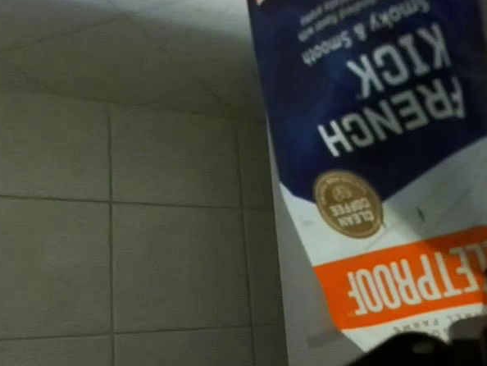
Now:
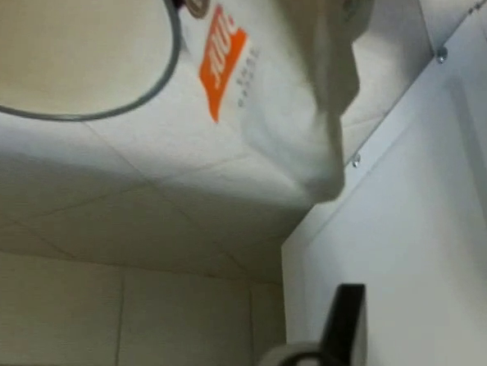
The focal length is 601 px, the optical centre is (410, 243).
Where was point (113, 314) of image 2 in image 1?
[102, 150]
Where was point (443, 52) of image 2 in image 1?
out of view
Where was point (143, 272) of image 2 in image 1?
[128, 109]
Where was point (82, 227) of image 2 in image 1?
[61, 61]
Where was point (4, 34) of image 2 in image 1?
out of view
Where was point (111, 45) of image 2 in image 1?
out of view
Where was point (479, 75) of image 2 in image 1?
out of view
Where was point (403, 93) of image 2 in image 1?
out of view
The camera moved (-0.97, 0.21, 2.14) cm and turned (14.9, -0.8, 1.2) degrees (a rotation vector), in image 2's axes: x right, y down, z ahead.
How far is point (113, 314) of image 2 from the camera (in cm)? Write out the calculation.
Match in image 1: (102, 150)
Lens distortion: small
Corrected for the turn = (102, 150) rotated by (-14.9, 0.8, -1.2) degrees = (114, 314)
Disparity in x = 114 - 113 = 1 px, too small to triangulate
Depth ~ 50.4 cm
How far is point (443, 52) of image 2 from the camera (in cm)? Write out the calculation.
Match in image 1: out of view, so can't triangulate
Depth ~ 36.1 cm
